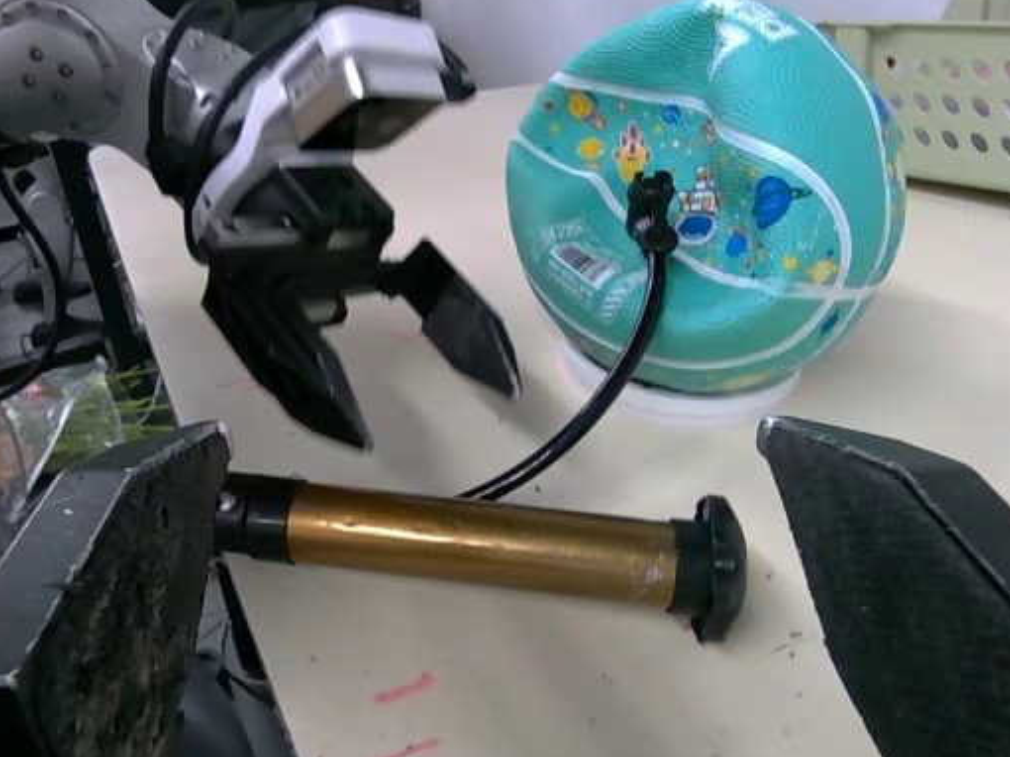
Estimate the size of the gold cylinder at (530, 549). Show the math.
Physical size ≈ 12.8 cm
Edges: (289, 520), (677, 567)
Size in pixels = √((677 − 289)² + (567 − 520)²) = 391 px
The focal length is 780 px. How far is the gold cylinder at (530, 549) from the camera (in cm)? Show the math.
Depth = focal length × physical size ÷ size in pixels = 780 × 12.8 ÷ 391 = 25.5 cm
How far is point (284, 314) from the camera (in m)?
0.25
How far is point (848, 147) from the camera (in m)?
0.28
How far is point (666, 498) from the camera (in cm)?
30.7
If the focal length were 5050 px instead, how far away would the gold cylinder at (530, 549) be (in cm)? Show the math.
Depth = focal length × physical size ÷ size in pixels = 5050 × 12.8 ÷ 391 = 165.3 cm
